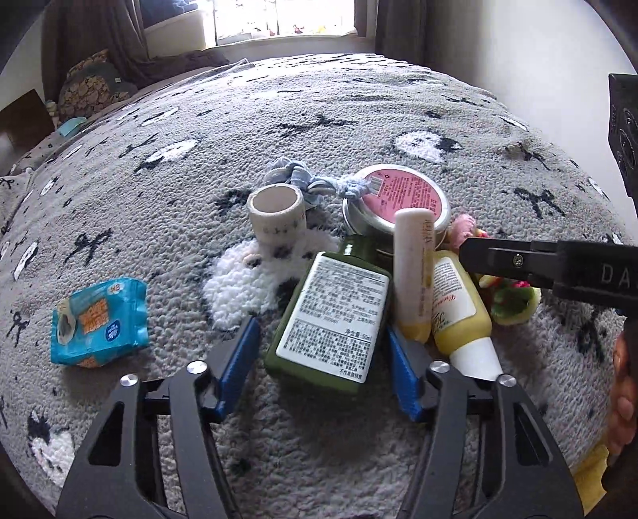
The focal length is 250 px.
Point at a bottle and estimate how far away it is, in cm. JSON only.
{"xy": [329, 334], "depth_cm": 9.0}
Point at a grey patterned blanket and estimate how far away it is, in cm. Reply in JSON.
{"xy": [144, 197], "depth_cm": 19.6}
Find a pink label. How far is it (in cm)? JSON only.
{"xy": [395, 190], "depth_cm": 13.9}
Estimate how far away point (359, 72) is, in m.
0.467
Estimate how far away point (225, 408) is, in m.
0.063
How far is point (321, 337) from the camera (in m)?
0.089
